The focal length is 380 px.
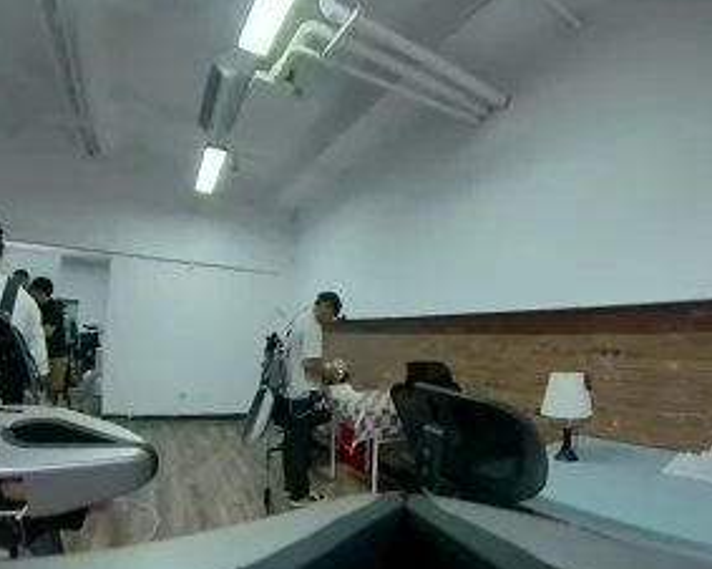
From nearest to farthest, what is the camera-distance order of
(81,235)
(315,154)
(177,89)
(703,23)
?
(703,23)
(177,89)
(315,154)
(81,235)

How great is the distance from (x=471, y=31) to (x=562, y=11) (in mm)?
531

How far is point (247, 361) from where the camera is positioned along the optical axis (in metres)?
4.75

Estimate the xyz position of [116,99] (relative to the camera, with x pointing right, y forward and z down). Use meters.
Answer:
(-2.175, 3.017, -1.642)

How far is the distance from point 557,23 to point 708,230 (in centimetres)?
139.1

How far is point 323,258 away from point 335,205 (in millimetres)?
606

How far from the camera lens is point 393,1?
1.90 metres

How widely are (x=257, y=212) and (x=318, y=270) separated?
1.32 meters

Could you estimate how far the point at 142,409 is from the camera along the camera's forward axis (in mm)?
4138

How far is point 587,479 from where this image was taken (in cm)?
100.8

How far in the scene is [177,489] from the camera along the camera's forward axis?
243.3 cm

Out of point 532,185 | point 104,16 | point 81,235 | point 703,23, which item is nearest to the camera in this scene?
point 703,23

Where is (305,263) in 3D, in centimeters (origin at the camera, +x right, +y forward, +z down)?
(-62.7, 472.2, -26.6)

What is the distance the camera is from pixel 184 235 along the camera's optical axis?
4.54 m

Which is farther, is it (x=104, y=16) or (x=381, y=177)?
(x=381, y=177)

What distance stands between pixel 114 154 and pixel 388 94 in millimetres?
3408

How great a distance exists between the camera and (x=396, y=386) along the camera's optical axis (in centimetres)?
211.5

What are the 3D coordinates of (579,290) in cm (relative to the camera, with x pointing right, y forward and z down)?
(101.4, 153.1, 2.4)

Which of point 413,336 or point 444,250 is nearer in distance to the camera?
point 444,250

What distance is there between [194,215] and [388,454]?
11.918ft

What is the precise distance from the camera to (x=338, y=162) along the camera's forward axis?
371.8 centimetres

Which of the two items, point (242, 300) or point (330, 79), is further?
point (242, 300)

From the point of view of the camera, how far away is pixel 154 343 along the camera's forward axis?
4291 mm
